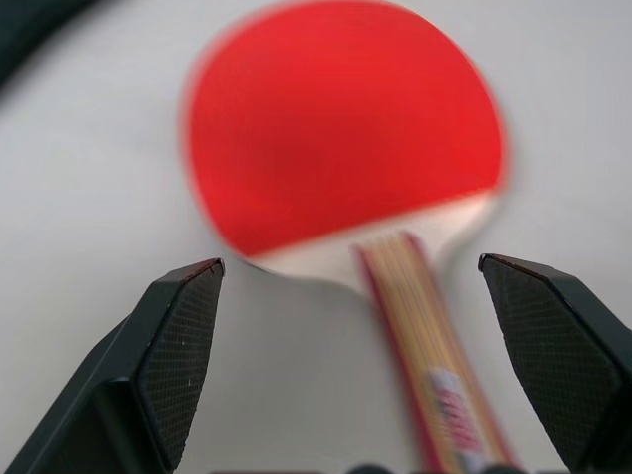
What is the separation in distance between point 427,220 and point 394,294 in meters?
0.04

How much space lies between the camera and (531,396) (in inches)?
3.22

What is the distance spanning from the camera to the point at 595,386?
63 millimetres

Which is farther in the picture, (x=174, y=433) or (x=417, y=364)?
(x=417, y=364)

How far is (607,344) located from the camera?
6.2 centimetres

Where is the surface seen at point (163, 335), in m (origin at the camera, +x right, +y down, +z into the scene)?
(-0.026, 0.017, 0.065)

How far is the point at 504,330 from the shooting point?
0.314ft

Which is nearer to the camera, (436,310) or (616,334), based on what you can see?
(616,334)

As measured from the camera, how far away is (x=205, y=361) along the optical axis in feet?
0.29

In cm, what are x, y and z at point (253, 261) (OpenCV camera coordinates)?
(-2.4, 1.0, 15.0)

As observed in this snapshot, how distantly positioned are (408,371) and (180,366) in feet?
0.29

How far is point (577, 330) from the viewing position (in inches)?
2.64

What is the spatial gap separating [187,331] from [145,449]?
0.069 ft

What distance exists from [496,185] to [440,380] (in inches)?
3.38

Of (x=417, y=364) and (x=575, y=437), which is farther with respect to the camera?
(x=417, y=364)

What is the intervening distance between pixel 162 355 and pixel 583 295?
76mm

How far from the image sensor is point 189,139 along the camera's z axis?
0.527ft

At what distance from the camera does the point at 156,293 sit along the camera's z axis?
0.243 ft

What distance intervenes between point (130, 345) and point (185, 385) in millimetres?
17

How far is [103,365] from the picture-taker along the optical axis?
0.06 m

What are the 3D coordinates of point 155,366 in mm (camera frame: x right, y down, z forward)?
(-26, 21, 63)
